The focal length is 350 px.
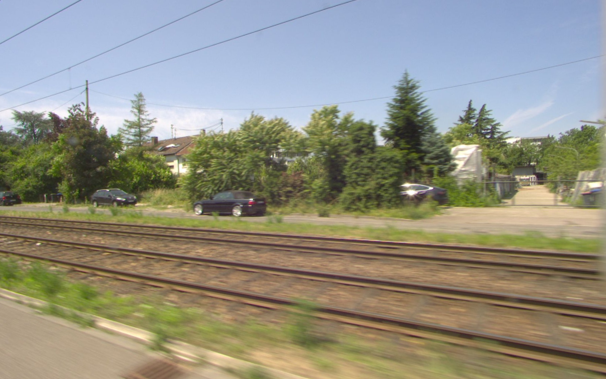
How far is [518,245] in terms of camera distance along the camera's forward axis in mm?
8487

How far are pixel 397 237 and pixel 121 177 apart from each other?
34431mm

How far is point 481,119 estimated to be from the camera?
81.5 metres

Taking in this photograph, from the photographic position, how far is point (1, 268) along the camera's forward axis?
5.79 meters

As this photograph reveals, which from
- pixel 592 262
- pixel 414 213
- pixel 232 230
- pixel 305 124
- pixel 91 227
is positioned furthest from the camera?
pixel 305 124

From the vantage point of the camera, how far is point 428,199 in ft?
65.9

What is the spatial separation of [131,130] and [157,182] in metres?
7.85

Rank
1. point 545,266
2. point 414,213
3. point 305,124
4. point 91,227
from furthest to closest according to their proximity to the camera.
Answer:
point 305,124 → point 414,213 → point 91,227 → point 545,266

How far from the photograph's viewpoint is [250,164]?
20806 mm

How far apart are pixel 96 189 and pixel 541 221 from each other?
34.7 meters

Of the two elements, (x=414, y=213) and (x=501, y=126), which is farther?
(x=501, y=126)

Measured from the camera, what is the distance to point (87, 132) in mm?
32272

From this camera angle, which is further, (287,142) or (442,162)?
(442,162)

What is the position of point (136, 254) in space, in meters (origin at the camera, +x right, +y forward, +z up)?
(-3.96, 8.24, -1.49)

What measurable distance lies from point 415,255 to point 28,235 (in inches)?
465

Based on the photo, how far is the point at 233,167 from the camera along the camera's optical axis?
21812 mm

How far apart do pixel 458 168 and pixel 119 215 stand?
23.4m

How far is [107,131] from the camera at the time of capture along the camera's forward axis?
110ft

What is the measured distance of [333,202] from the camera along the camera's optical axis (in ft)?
63.5

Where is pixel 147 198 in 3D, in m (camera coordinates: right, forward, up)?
(-15.59, 34.74, -0.90)

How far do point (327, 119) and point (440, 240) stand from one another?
42.5ft

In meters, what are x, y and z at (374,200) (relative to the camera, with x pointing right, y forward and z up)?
(3.56, 17.79, -0.53)

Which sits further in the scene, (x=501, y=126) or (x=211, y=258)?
(x=501, y=126)
